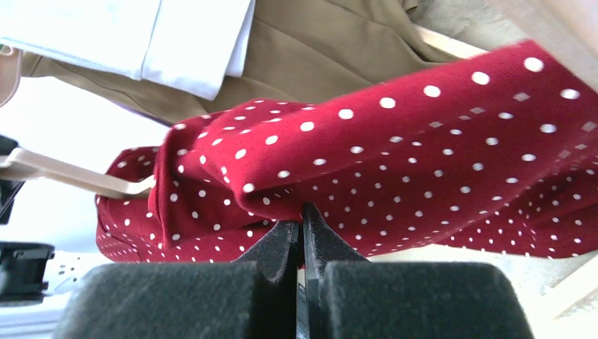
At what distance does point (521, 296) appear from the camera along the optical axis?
24.1 cm

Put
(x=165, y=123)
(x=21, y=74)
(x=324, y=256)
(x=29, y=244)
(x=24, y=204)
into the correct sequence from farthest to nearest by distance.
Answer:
(x=24, y=204) → (x=29, y=244) → (x=165, y=123) → (x=21, y=74) → (x=324, y=256)

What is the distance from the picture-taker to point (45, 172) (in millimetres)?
153

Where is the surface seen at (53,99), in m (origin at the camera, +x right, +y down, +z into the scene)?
(-0.557, -0.167, 0.671)

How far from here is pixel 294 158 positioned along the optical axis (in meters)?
0.098

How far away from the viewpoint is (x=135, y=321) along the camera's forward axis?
0.101 ft

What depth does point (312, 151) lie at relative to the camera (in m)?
0.096

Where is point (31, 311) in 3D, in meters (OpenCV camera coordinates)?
(-0.611, 0.304, 0.677)

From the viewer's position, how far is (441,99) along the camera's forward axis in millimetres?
90

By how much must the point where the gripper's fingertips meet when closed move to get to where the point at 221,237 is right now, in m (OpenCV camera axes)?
(-0.040, 0.017, 0.006)

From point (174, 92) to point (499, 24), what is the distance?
0.312 meters

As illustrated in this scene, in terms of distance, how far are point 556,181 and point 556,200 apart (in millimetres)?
14

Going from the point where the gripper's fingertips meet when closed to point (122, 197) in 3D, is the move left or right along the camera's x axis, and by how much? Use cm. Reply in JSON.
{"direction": "left", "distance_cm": 10.3}

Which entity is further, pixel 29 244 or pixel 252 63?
pixel 29 244

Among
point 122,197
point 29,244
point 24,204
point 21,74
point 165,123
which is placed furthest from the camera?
point 24,204

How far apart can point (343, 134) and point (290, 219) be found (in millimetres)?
41

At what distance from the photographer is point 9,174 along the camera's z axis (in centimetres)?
15.1

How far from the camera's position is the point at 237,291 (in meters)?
0.033

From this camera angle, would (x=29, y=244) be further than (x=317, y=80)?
Yes

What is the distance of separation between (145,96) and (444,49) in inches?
11.14

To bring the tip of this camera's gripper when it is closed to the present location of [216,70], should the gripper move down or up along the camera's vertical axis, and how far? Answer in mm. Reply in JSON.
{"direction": "up", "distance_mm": 110}

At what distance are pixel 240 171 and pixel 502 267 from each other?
25.3 centimetres

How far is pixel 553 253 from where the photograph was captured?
0.698 feet

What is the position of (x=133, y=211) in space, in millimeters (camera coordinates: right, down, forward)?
(-98, 21, 174)

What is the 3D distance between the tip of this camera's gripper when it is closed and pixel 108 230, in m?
0.128

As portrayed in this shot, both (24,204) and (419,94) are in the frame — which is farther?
(24,204)

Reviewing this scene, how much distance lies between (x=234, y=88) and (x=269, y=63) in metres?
0.043
